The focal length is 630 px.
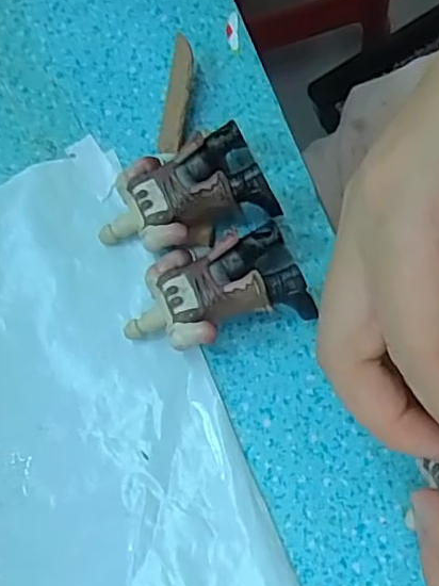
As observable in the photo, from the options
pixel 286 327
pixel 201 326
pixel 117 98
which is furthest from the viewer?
pixel 117 98

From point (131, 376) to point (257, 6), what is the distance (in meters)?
1.08

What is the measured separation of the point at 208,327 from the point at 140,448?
47mm

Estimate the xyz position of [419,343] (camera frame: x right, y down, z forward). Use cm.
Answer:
(5.0, 1.3, 15.3)

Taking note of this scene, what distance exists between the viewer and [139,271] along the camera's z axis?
221 mm

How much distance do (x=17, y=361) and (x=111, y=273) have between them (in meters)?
0.04

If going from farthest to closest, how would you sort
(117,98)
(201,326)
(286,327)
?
(117,98) > (286,327) > (201,326)

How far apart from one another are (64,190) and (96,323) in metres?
0.05

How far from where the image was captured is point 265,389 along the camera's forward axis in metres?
0.21

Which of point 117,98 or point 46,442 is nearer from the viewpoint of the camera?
point 46,442

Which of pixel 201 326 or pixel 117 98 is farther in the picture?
pixel 117 98

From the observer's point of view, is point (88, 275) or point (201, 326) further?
point (88, 275)

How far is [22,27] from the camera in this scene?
0.25 m

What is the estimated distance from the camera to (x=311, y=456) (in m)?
0.20

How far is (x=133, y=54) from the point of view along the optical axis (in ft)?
0.81

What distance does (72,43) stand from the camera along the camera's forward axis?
0.819 feet

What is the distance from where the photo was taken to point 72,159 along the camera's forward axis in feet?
0.78

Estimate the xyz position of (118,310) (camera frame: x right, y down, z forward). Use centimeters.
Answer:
(-3.4, 0.6, 21.8)

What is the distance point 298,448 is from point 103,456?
64 millimetres

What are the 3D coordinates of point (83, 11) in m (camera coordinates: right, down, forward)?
(-0.052, -0.109, 0.252)

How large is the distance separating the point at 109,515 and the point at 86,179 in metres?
0.12

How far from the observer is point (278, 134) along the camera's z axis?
0.24m

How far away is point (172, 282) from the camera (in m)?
0.21
